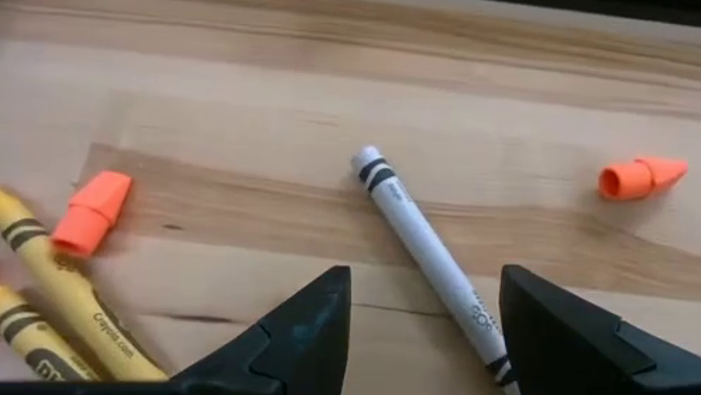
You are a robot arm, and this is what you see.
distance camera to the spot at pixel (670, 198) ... 13.0 cm
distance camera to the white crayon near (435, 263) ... 11.9 cm
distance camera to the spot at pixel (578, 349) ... 6.8 cm
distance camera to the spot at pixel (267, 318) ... 7.7 cm
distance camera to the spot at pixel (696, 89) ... 14.2 cm
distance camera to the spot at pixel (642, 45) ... 14.7 cm
